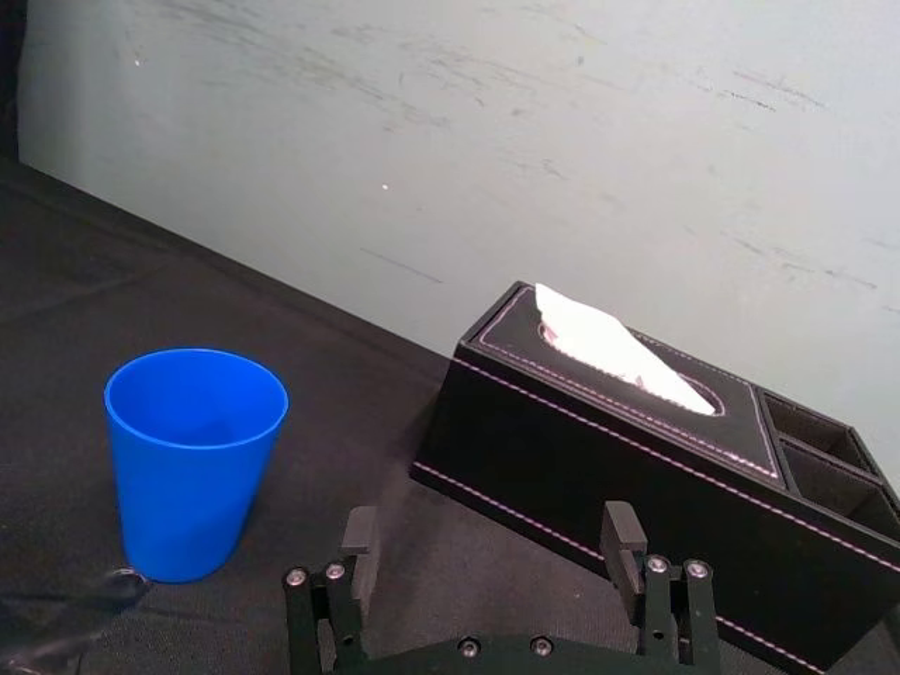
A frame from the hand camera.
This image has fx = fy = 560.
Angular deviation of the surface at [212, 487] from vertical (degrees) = 6
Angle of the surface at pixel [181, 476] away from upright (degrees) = 5
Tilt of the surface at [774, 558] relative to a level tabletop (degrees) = 89
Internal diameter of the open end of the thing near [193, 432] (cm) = 6
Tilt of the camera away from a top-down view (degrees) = 63
